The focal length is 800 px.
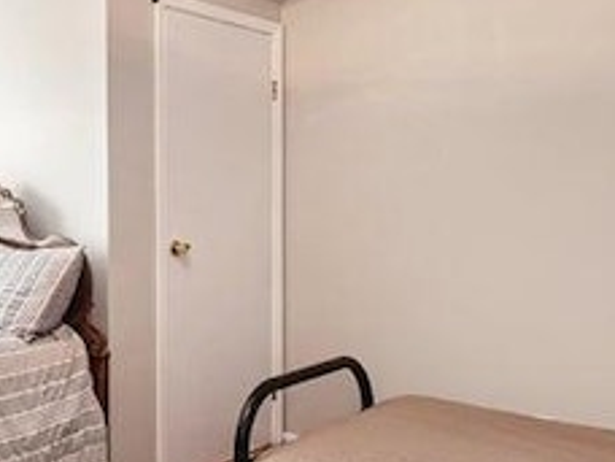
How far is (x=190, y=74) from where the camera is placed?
11.1ft

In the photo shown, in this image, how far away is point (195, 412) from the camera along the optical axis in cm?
351

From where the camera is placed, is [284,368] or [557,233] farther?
[284,368]

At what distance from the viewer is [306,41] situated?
3.87m

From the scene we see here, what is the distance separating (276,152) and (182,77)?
748 millimetres

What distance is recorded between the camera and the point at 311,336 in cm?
396

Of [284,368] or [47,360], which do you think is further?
[284,368]

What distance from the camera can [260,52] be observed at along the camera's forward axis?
12.4ft

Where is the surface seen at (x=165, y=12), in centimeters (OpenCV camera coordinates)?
(-59, -91, 323)

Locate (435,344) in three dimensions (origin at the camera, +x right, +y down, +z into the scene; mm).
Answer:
(507, 470, 3682)

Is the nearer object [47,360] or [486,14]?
[47,360]

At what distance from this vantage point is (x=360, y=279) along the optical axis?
12.5ft

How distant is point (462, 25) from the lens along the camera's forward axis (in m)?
3.53

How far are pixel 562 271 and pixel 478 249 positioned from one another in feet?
1.04

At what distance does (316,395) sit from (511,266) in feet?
3.64

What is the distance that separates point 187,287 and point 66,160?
0.75 meters

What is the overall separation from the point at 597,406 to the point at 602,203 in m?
0.76

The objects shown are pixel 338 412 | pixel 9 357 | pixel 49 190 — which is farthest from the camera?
pixel 338 412

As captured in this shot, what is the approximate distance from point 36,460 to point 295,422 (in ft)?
5.18

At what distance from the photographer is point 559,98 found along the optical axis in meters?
3.36

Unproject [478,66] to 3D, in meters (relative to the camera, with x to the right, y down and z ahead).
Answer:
(0.67, -0.69, 3.50)

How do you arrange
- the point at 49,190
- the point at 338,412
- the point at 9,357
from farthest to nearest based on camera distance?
the point at 338,412
the point at 49,190
the point at 9,357

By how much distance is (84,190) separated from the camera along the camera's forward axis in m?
3.06
